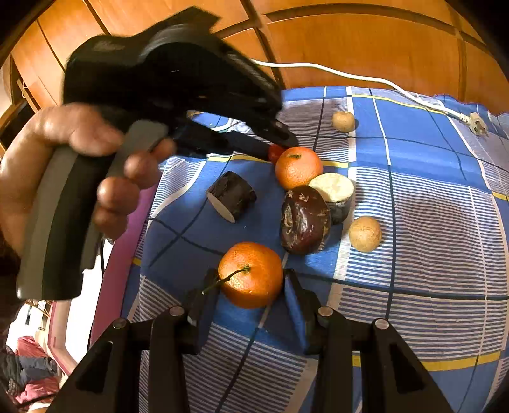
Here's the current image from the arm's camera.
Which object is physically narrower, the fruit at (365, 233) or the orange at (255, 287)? fruit
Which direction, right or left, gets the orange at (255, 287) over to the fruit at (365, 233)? right
